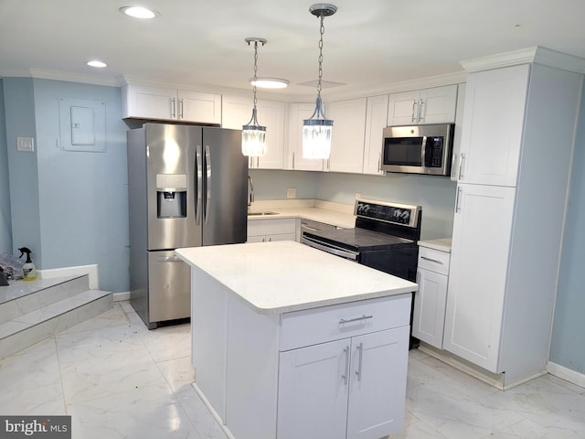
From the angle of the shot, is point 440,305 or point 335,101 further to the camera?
point 335,101

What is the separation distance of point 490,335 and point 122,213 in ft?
11.1

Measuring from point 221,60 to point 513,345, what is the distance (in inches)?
111

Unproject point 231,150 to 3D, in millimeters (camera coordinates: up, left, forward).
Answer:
(617, 544, 3826)

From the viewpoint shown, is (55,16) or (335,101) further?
(335,101)

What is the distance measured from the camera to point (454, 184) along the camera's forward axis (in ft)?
11.8

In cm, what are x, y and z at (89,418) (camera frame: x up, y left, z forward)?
(-112, 115, 241)

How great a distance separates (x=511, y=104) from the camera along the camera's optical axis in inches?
105

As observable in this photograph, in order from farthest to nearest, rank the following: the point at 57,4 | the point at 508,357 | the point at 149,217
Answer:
the point at 149,217 → the point at 508,357 → the point at 57,4

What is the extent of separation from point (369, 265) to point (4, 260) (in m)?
3.19

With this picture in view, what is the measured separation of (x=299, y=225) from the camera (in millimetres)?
4652

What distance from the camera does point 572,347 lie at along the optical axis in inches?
119

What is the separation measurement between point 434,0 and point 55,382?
10.1ft

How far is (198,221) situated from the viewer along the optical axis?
3770 millimetres

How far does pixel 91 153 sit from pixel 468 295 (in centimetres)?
347

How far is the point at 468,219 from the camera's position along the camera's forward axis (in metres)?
2.96

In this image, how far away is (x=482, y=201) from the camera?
9.43 ft

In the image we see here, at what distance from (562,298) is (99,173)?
13.2 feet

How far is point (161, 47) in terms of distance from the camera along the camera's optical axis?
2.73 m

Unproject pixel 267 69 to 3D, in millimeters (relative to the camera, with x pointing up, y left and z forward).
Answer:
(1158, 194, 3295)

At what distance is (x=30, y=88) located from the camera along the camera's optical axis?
3721mm

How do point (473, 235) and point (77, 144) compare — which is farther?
point (77, 144)

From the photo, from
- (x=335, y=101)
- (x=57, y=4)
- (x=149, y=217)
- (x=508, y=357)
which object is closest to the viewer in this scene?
(x=57, y=4)
